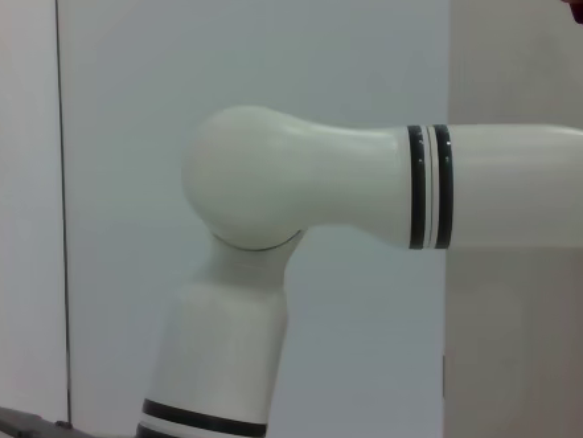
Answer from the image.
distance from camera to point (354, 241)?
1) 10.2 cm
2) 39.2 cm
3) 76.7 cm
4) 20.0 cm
3
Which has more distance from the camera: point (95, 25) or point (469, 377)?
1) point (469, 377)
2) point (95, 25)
1
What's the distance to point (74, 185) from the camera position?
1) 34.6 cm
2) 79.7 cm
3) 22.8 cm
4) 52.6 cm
2
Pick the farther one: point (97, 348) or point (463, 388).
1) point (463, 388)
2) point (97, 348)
1
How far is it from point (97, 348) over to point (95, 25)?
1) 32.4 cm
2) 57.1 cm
1
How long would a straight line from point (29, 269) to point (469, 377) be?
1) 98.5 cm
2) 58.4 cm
1
